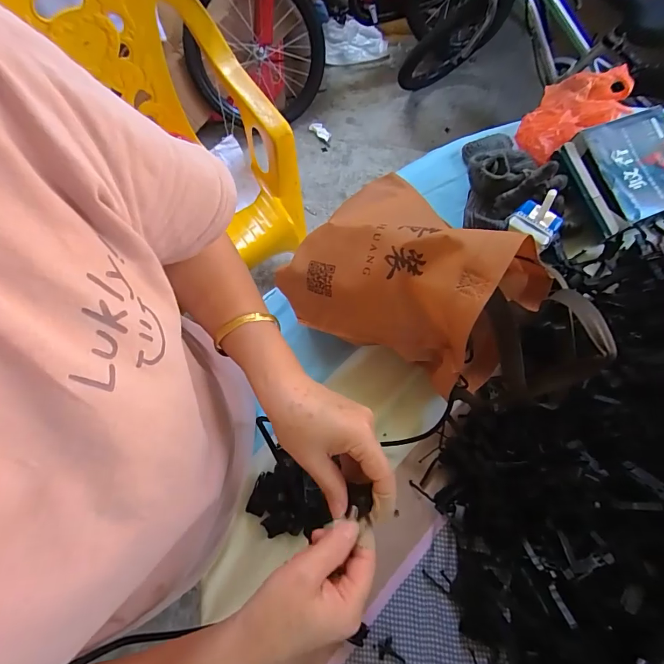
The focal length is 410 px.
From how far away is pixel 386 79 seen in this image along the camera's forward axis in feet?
5.889

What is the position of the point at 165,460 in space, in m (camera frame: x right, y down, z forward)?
(-0.093, 0.072, 0.229)

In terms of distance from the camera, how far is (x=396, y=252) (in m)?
0.390

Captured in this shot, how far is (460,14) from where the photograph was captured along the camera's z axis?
59.28 inches

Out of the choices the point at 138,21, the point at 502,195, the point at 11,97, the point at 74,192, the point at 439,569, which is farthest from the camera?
the point at 138,21

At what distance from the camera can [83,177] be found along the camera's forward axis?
18.2 centimetres

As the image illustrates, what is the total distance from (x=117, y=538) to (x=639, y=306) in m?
0.559

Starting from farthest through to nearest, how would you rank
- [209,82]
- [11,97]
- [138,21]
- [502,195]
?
[209,82] → [138,21] → [502,195] → [11,97]

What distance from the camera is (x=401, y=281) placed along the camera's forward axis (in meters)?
0.401

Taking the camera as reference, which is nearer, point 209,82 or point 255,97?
point 255,97

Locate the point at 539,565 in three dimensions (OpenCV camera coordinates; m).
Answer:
(0.205, 0.232, 0.406)

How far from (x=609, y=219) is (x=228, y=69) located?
85.6 cm

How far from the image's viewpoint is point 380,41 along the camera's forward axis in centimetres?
182.9

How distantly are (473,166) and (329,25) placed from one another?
1746 mm

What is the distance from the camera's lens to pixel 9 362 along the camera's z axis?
162 mm

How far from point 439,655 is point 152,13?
124.2cm

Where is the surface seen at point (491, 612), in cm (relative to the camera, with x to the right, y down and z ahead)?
(17.3, 30.5, 44.5)

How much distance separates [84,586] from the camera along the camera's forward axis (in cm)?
19.4

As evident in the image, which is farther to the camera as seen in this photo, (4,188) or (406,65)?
(406,65)

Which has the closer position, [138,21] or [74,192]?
[74,192]

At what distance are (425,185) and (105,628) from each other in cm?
60.8

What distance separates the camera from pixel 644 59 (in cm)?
122.4

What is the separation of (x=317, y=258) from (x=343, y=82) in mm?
1716
